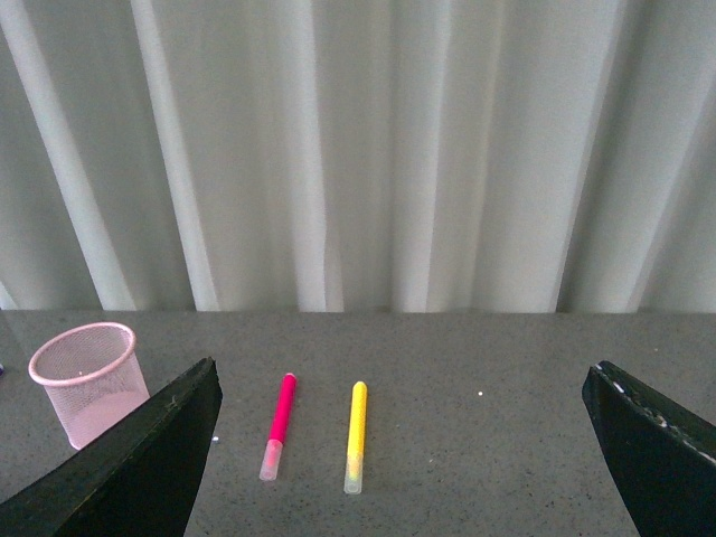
Would turning the camera right swing it toward or away from the cup?
a: away from
b: toward
a

A puck slides from the cup horizontally toward the right border of the image. Will it go over the image's central vertical line?
a: yes
b: no
a

